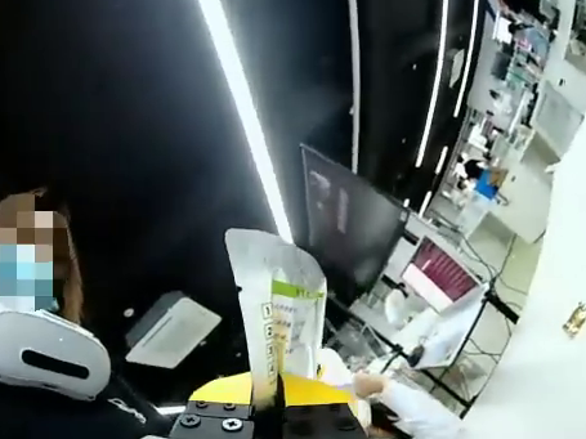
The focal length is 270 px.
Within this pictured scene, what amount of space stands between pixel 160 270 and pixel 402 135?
176.75 inches

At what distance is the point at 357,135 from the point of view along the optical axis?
371.2 centimetres

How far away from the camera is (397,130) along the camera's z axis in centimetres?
438.1

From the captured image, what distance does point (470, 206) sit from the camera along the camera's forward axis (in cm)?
292.1

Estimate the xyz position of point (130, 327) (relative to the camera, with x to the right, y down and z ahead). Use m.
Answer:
(-1.714, 1.120, 2.335)

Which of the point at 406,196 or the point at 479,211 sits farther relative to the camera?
the point at 406,196

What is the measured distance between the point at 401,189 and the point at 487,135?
228.7 cm

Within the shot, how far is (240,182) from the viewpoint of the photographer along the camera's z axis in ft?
8.912

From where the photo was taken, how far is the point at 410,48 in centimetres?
336.9

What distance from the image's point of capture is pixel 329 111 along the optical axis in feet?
10.120

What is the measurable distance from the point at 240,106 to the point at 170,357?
2.761m

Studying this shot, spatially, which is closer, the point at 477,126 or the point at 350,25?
the point at 350,25

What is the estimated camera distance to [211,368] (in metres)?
3.939

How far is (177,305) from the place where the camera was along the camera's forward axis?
237.0 centimetres

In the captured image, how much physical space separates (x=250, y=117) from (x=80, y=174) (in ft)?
4.599

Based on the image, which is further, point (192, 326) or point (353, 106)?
point (353, 106)

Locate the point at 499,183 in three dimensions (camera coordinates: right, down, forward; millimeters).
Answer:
(2217, -449, 2289)
